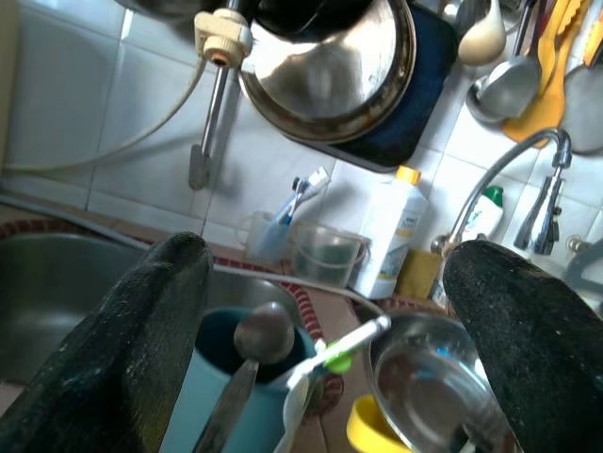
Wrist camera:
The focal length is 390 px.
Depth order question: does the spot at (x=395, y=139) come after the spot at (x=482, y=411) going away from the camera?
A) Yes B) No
A
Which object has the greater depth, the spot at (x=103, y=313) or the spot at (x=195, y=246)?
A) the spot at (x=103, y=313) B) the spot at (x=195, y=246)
B
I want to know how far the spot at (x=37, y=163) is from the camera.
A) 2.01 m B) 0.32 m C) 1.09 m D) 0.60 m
D
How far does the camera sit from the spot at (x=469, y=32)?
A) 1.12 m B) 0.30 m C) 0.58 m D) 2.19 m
C
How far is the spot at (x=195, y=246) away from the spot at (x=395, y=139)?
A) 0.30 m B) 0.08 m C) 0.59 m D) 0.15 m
C
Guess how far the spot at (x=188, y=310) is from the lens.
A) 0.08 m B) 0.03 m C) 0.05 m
A
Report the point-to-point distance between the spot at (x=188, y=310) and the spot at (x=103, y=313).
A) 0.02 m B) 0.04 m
A
